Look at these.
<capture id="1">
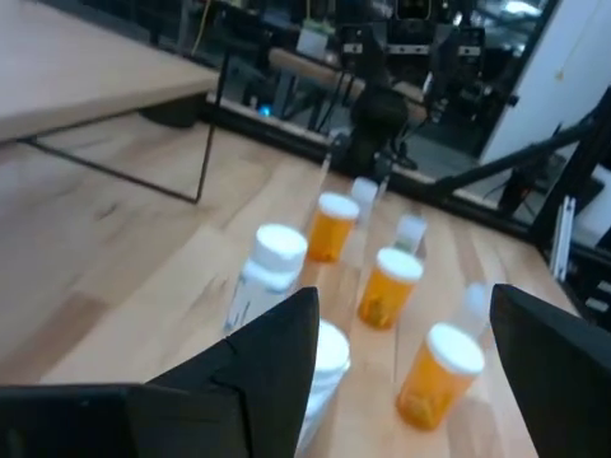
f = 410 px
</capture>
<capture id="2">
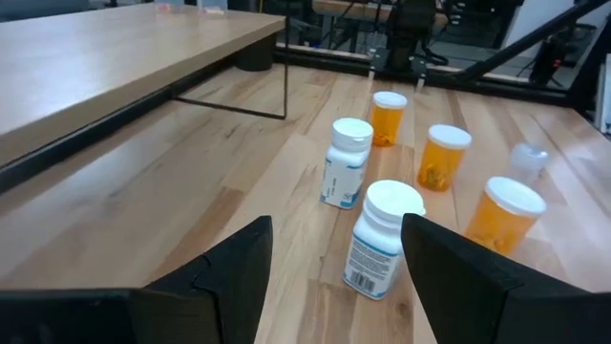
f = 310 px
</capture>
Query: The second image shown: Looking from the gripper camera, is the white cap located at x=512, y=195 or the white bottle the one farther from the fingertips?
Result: the white cap
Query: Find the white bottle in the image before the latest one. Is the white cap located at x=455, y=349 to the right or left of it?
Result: right
